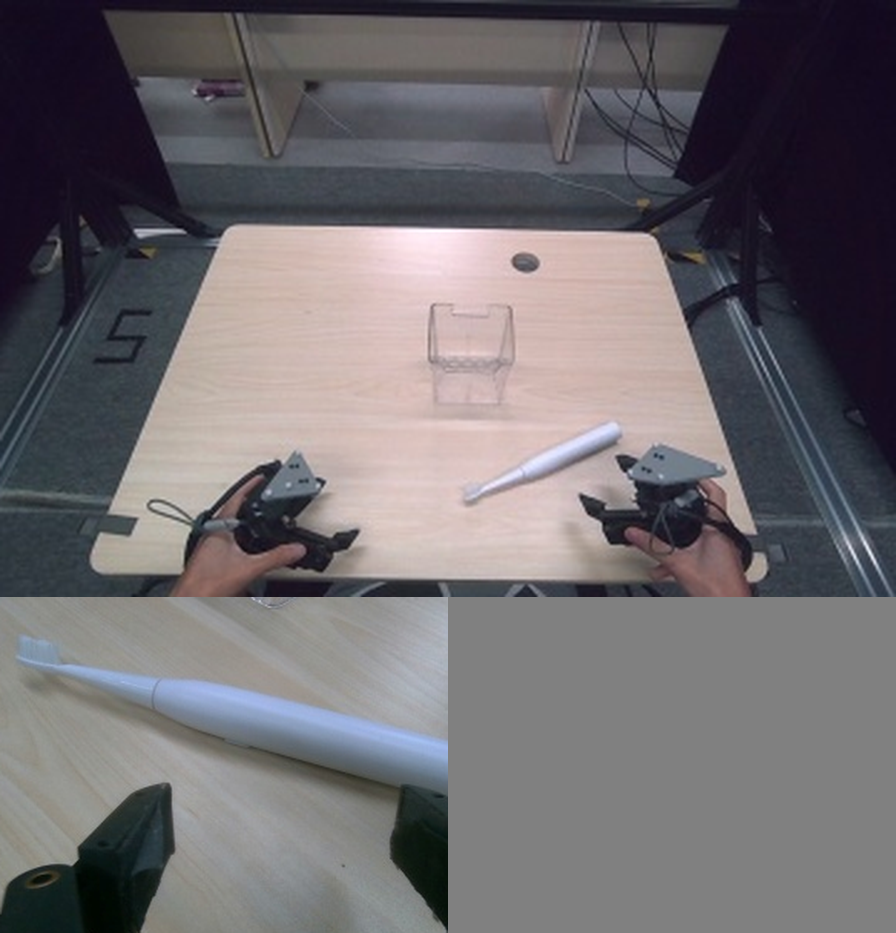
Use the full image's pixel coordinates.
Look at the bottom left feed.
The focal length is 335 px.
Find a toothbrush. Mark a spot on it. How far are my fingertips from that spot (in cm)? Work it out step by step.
Where the fingertips would meet: pixel (279, 800), depth ≈ 11.2 cm
Toothbrush: pixel (289, 731), depth ≈ 14.8 cm
Ahead = object depth − fingertip depth = 14.8 − 11.2 = 3.6 cm
Right of the fingertips ≈ 0.7 cm
Down from the fingertips ≈ -2.8 cm
Distance = √(ahead² + right² + down²) = √(3.6² + 0.7² + (-2.8)²) = 4.6 cm
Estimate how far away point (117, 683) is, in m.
0.16
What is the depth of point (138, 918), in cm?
7.1
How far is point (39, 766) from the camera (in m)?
0.15
